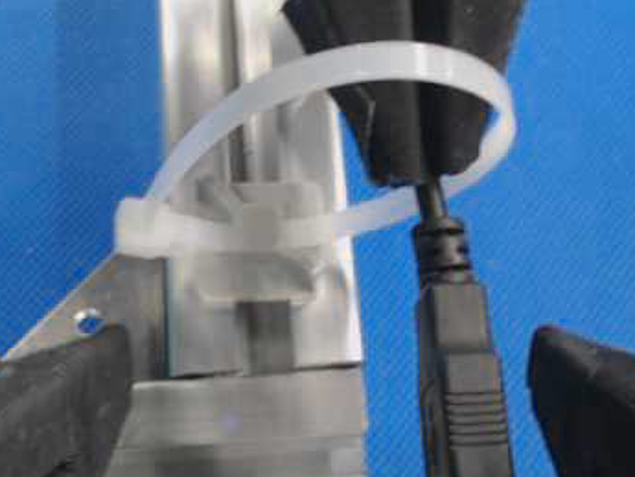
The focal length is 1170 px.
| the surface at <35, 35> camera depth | 0.234 meters |
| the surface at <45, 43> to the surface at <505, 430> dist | 0.140 meters |
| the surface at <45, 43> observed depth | 0.233 meters |
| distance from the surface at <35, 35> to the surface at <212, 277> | 0.083 meters |
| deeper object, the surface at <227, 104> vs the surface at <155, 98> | the surface at <155, 98> |
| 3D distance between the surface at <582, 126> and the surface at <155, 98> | 0.083 meters |
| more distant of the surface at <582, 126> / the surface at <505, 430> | the surface at <582, 126> |
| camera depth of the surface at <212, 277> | 0.178 meters |
